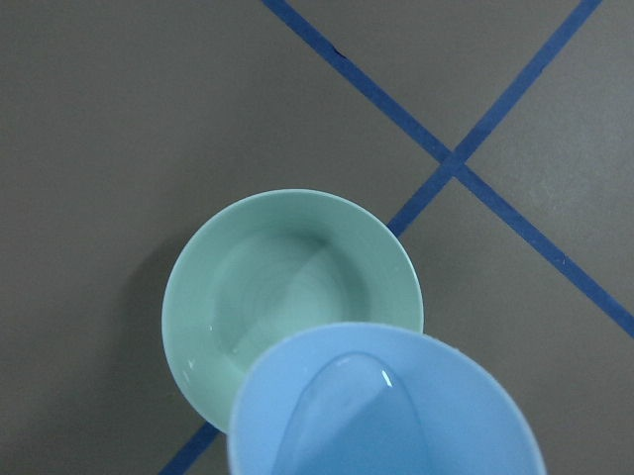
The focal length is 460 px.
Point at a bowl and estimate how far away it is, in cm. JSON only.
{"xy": [284, 262], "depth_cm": 25.2}
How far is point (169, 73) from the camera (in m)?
0.262
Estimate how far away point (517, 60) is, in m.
0.278
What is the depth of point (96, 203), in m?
0.252
